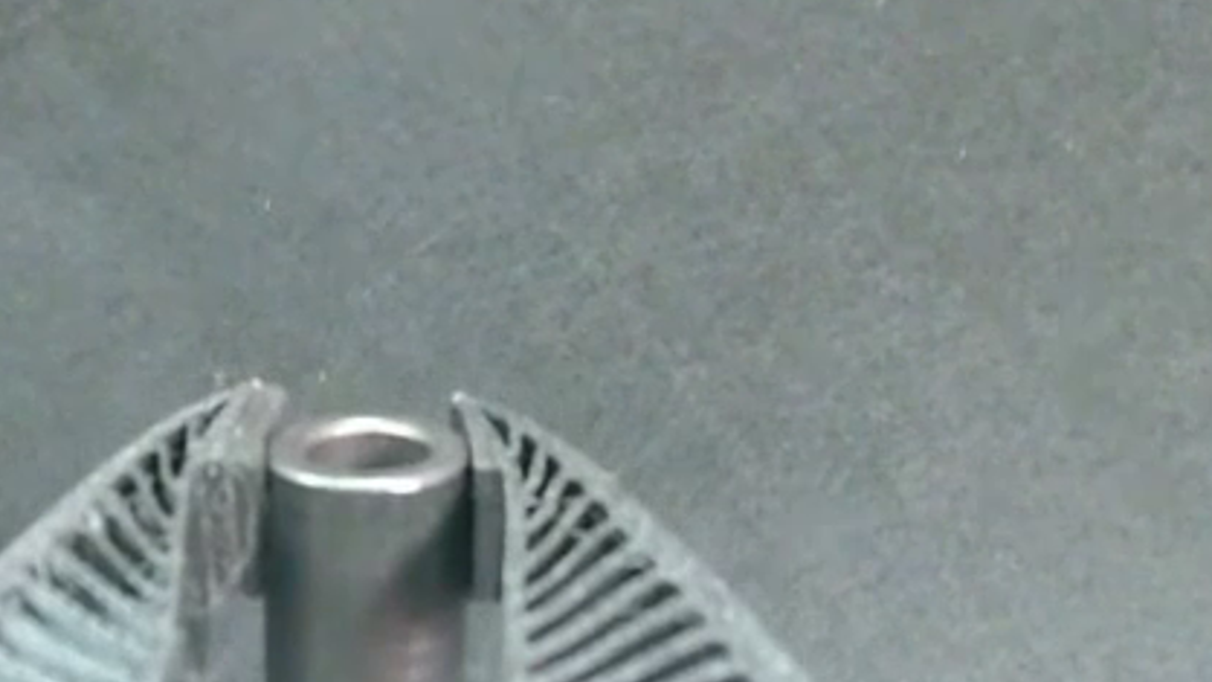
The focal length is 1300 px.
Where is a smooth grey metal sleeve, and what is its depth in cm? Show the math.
Pixel: (366, 494)
Edge pixels: (268, 639), (462, 639)
Size in pixels = 462 - 268 = 194 px
Real size ≈ 1.9 cm
Distance = focal length * real size / size in pixels = 1300 * 1.9 / 194 = 12.7 cm
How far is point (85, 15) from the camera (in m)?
0.23
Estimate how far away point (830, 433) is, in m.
0.21
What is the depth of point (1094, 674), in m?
0.20
